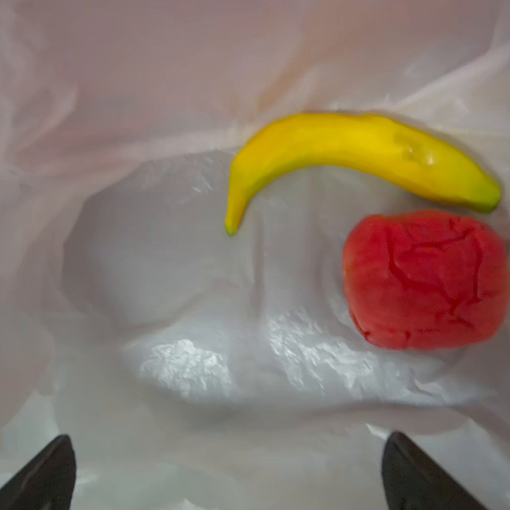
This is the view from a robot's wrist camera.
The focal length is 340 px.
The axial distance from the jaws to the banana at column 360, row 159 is 0.156 metres.
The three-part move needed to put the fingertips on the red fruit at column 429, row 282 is 0.097 metres to the right, 0.008 metres up and 0.081 metres forward.
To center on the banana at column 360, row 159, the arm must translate right.
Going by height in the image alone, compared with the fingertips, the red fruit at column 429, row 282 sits higher.
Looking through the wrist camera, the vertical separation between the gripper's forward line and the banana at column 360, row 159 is 0.047 metres up.
